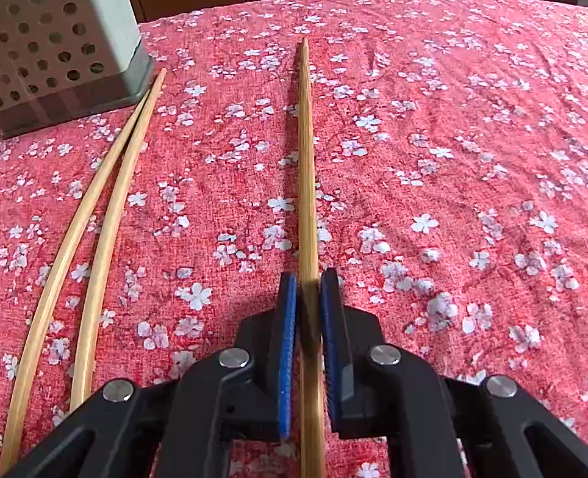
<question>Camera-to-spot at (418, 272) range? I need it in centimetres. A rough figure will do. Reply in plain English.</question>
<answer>The camera is separated from the spot at (418, 272) by 13 centimeters.</answer>
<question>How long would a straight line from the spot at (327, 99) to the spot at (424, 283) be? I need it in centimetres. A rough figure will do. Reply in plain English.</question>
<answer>Between the spot at (327, 99) and the spot at (424, 283), the distance is 11 centimeters.</answer>
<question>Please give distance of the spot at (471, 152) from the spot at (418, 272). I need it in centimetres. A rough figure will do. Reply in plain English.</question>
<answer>The distance of the spot at (471, 152) from the spot at (418, 272) is about 7 centimeters.</answer>
